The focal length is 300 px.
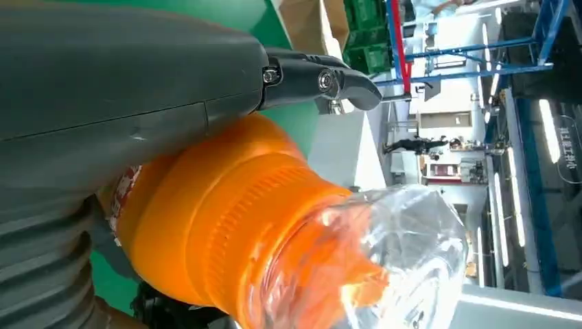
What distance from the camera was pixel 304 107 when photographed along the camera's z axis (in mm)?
924
